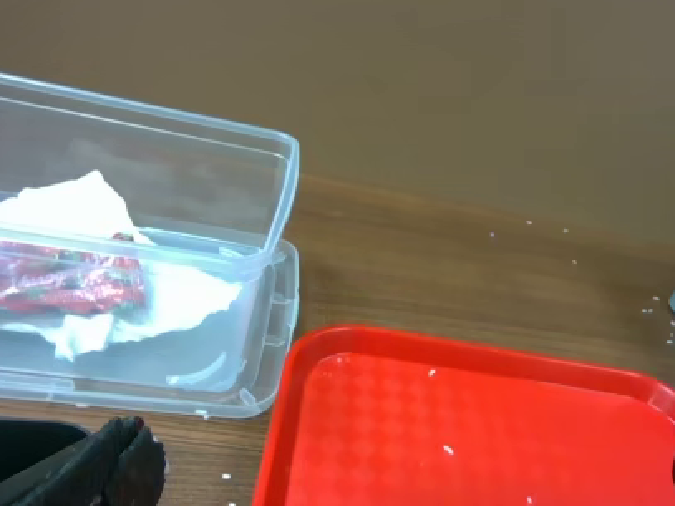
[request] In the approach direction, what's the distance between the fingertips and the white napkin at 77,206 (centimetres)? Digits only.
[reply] 26.6
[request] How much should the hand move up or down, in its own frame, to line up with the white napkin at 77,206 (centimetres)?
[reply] down: 5.7
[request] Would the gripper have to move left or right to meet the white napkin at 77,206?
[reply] left
